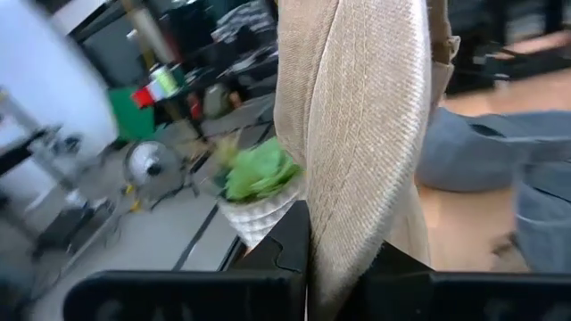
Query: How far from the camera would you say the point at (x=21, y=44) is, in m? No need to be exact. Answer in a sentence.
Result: Its depth is about 3.7 m.
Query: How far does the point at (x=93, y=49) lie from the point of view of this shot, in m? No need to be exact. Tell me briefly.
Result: About 4.2 m.
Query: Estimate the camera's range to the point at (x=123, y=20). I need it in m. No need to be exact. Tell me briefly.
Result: 3.9 m, roughly.
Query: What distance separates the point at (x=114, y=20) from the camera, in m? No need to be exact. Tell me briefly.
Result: 3.9 m, roughly.
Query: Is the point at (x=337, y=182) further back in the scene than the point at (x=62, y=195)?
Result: no
